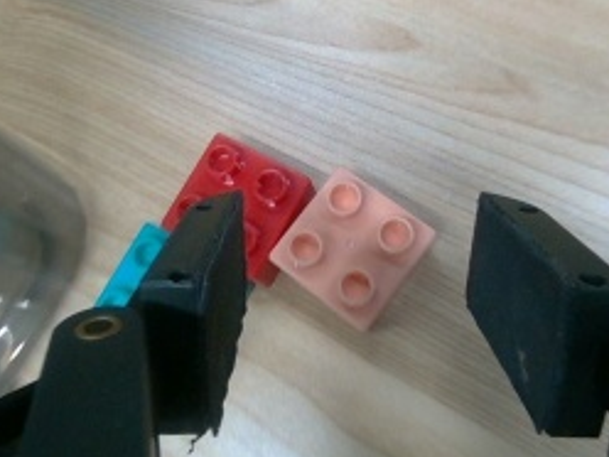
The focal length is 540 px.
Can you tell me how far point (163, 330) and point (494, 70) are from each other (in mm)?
134

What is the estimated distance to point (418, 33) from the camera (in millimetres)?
170

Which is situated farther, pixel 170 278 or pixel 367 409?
pixel 367 409

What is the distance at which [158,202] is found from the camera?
0.171m

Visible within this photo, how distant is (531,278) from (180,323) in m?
0.053

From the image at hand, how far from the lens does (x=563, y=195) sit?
5.94 inches

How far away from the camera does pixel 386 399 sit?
146mm

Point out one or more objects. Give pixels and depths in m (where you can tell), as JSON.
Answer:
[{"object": "cyan brick", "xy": [138, 256]}, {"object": "pink brick", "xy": [352, 246], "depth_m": 0.139}, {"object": "red brick", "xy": [241, 178], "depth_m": 0.147}]

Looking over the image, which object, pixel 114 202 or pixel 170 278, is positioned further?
pixel 114 202

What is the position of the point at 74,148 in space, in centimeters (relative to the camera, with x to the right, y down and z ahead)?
(-7.8, -2.7, 18.1)

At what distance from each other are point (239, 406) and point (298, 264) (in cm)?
4.7

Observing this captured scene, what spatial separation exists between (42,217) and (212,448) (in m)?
0.092

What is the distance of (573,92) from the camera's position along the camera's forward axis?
0.516 feet

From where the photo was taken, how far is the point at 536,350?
0.081 metres

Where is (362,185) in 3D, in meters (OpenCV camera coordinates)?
(0.015, -0.011, 0.141)

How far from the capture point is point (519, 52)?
0.163 meters

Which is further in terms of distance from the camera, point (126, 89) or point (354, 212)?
point (126, 89)

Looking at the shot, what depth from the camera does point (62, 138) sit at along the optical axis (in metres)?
0.182
